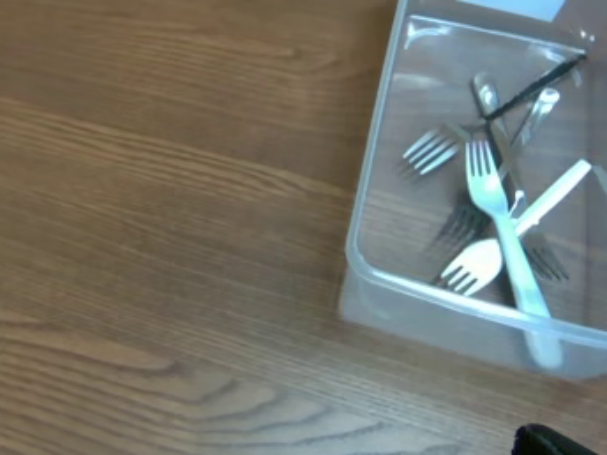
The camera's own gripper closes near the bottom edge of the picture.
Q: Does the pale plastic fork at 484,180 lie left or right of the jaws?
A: right
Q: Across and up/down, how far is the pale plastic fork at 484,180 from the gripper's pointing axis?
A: right 0.178 m / down 0.067 m
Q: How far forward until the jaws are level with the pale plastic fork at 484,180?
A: 0.313 m
